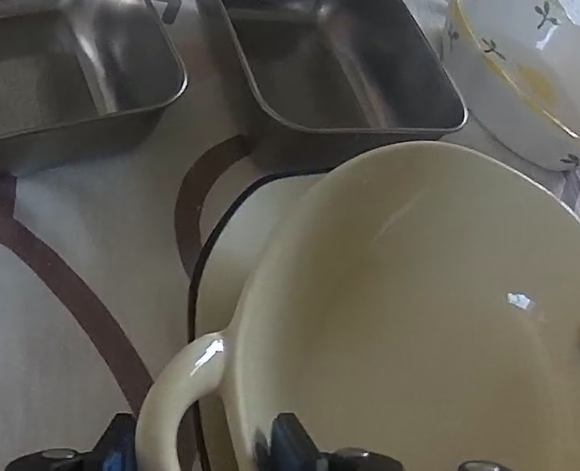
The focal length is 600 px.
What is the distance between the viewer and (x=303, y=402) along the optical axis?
189 millimetres

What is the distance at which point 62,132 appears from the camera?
197 mm

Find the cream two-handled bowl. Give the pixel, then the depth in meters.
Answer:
(444, 331), 0.217 meters

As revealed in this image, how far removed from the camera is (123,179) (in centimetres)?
23.7

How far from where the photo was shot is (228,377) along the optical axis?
0.144 meters

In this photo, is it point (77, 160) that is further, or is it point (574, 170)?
point (574, 170)

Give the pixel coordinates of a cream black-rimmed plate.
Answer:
[229,228]

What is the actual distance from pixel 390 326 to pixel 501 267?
54mm

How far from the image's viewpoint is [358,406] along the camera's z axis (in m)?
0.198

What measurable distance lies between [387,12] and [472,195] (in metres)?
0.134

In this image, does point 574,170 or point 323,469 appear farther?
point 574,170

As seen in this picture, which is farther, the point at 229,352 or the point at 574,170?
the point at 574,170

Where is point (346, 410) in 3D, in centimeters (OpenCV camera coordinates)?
(2.0, 5.8, 19.6)

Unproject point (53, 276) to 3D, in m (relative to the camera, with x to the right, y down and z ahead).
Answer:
(-0.086, 0.014, 0.206)

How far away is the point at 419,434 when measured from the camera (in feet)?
0.664

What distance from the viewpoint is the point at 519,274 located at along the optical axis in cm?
22.6

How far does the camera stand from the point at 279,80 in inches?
11.76

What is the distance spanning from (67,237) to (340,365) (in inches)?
4.40

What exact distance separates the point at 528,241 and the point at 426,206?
0.162 feet
